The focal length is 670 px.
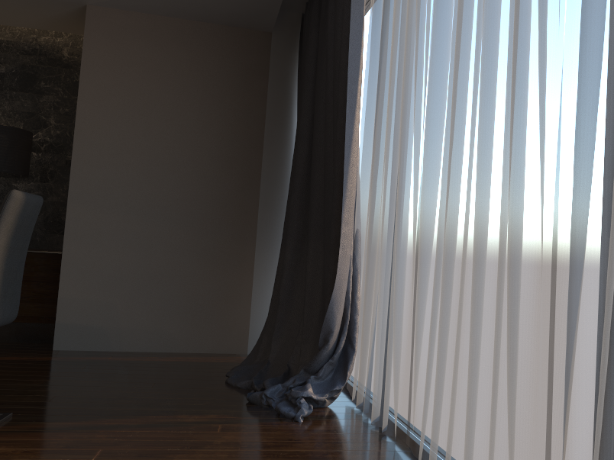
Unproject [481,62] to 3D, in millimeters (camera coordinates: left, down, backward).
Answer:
(-558, -540, -2091)

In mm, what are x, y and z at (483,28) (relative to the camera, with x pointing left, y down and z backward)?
(-566, -649, -2090)

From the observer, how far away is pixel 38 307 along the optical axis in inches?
209

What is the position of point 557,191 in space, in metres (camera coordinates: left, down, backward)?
(-0.64, -0.10, -1.64)

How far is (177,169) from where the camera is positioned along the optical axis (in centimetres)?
519

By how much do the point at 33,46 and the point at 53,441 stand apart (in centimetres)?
426

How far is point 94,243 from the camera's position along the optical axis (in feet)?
16.7

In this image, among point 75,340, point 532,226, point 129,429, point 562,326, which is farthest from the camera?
point 75,340

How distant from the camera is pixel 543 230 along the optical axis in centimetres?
171

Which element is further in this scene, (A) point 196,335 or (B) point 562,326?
(A) point 196,335

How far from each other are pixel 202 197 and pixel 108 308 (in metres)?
1.04

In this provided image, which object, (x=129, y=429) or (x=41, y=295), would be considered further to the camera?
(x=41, y=295)

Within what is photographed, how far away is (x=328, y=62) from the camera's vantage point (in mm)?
3890

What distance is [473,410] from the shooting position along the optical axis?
2030 millimetres

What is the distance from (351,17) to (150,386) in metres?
2.28

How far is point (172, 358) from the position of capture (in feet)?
16.0

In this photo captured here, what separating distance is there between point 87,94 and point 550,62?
161 inches

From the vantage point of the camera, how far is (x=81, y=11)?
17.4 feet

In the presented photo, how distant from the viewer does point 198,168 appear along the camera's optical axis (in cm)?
521

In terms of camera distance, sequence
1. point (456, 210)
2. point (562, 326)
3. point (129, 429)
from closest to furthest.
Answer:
point (562, 326) < point (456, 210) < point (129, 429)

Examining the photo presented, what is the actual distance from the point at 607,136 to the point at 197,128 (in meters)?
4.08

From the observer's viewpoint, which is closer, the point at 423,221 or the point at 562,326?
the point at 562,326

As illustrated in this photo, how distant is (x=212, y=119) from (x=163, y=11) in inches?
33.5
